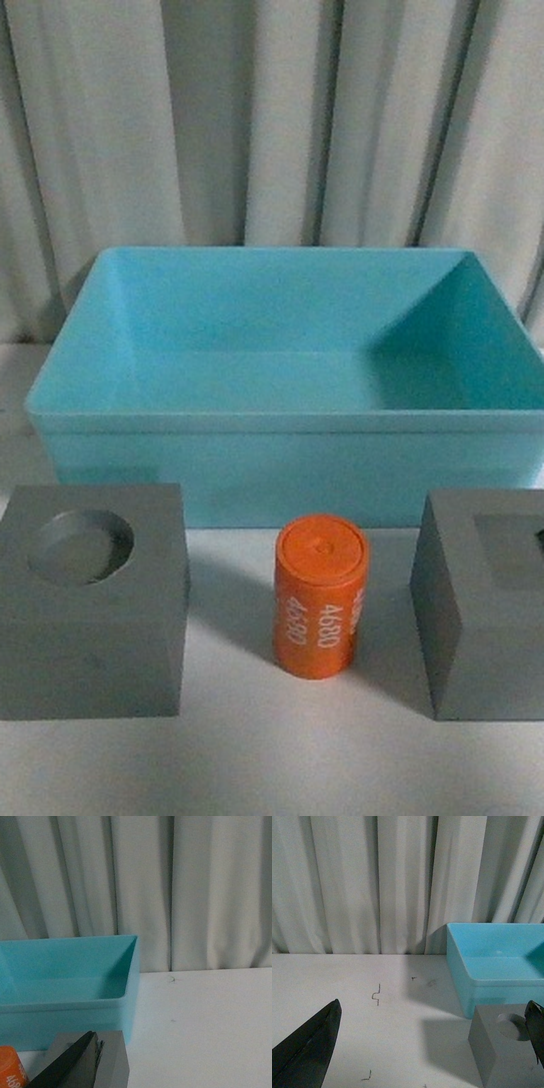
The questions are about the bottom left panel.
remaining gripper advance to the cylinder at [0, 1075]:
13.8 cm
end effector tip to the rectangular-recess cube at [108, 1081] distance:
23.2 cm
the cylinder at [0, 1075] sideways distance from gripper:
left by 21.4 cm
